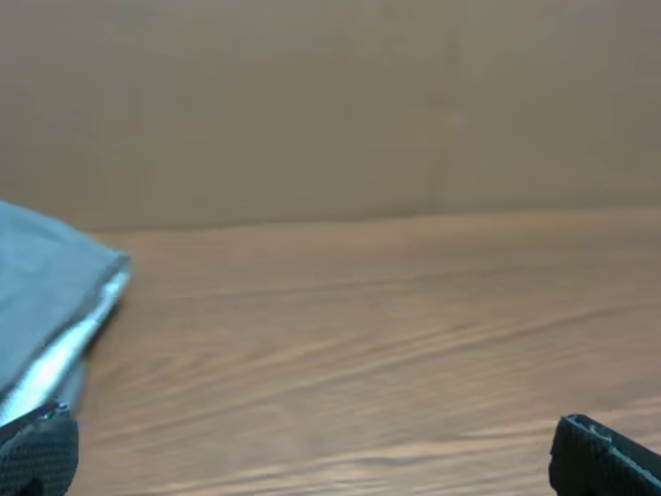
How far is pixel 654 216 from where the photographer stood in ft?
2.565

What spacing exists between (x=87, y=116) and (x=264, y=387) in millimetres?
361

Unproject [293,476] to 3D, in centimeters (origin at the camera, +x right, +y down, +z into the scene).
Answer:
(-2.3, 13.8, 29.9)

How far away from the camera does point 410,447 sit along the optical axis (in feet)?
1.078

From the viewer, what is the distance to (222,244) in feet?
1.892

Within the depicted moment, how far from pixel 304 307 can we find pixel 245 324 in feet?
0.197

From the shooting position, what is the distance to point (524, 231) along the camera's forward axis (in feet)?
2.252

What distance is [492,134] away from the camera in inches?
27.82

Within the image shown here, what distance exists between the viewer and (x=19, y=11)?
1.543 feet

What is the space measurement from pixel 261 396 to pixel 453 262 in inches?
12.08

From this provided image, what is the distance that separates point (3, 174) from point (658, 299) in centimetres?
71.6

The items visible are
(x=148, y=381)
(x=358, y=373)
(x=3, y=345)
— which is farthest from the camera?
(x=358, y=373)

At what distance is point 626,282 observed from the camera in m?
0.572

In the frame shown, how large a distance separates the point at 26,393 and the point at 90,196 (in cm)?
32.6

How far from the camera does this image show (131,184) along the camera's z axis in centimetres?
57.4

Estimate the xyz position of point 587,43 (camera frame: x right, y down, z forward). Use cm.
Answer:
(35.3, -28.0, 69.5)

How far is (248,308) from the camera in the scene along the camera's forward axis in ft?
1.512

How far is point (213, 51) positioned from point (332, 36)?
0.136 meters

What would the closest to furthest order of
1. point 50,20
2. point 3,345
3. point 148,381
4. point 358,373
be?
point 3,345, point 148,381, point 358,373, point 50,20

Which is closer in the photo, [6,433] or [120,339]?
[6,433]

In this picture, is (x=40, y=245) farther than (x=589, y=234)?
No

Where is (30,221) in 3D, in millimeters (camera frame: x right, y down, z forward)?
(-253, -23, 412)
